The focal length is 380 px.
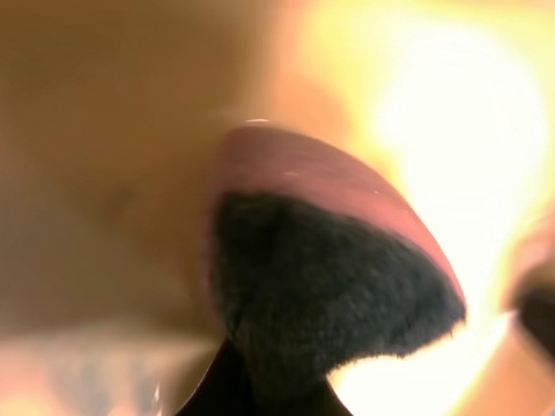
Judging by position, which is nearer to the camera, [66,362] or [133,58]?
[133,58]

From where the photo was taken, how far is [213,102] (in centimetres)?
7.1

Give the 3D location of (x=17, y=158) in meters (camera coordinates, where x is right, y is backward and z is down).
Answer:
(-0.048, -0.066, -0.009)

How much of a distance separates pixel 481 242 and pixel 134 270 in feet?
0.287

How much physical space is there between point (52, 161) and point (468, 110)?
0.085 metres

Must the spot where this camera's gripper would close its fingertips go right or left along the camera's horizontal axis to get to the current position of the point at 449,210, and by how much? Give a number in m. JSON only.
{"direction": "right", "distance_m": 0.047}

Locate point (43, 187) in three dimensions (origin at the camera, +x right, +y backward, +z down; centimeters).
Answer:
(-4.5, -7.0, -0.4)

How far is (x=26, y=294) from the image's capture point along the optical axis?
0.254 ft

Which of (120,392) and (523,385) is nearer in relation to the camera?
(120,392)

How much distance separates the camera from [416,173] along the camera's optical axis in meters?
0.089

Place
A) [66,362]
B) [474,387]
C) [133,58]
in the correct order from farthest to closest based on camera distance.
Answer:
[474,387] → [66,362] → [133,58]

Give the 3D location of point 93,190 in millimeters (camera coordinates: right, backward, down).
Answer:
(-36, -72, -3)

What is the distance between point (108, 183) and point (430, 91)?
0.222 ft

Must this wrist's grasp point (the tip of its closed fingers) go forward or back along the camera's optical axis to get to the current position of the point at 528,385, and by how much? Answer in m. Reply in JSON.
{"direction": "forward", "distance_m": 0.030}

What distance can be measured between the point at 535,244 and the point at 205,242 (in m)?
0.089

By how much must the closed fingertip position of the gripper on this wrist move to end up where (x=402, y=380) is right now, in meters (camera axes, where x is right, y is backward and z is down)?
(0.043, -0.021, 0.019)

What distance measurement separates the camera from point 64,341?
3.33 inches

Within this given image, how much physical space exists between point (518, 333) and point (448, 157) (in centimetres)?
7.0

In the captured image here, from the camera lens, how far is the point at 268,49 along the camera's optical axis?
0.224ft

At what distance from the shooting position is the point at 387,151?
8.5 centimetres

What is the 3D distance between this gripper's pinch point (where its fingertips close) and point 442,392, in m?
0.068

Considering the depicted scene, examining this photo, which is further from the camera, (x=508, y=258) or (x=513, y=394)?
(x=513, y=394)

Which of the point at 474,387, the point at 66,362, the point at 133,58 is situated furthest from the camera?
the point at 474,387

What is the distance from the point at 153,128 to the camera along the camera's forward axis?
0.070 metres

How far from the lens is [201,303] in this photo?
0.091 metres

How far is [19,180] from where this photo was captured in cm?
6.8

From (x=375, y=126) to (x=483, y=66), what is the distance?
24mm
